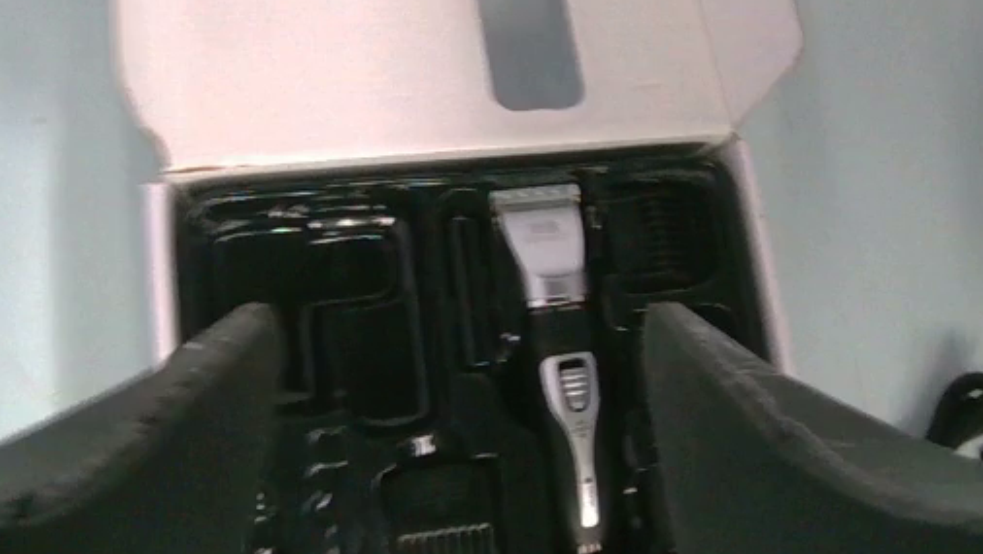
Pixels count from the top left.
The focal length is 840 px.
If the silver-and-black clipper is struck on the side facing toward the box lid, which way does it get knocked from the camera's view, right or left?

right

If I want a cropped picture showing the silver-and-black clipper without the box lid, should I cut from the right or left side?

left

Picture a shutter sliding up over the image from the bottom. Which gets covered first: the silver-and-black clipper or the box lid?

the silver-and-black clipper

